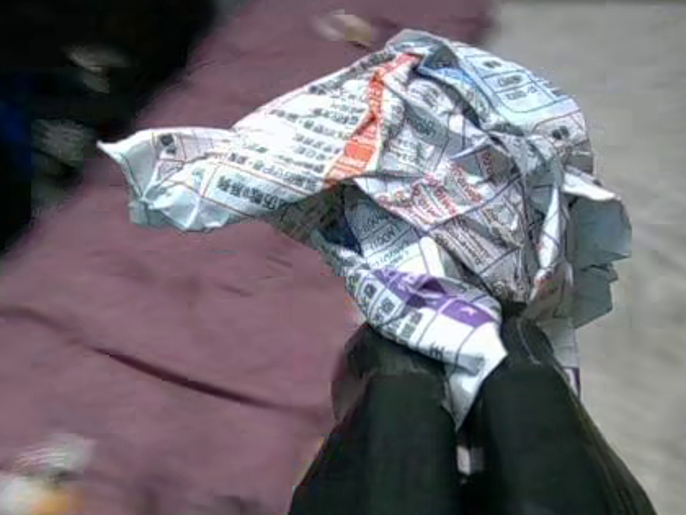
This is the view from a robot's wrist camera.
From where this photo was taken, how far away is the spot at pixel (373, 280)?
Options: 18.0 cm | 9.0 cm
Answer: 9.0 cm
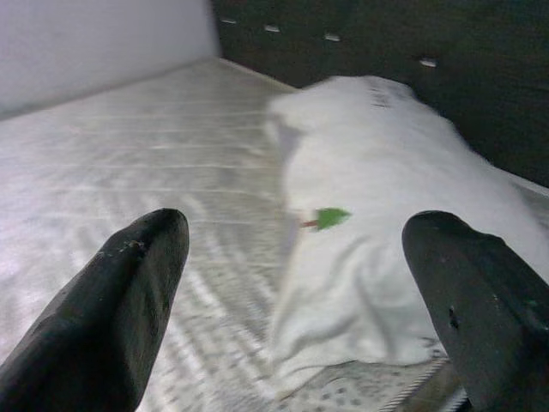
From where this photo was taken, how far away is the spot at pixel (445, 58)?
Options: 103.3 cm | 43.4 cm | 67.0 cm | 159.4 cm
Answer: 67.0 cm
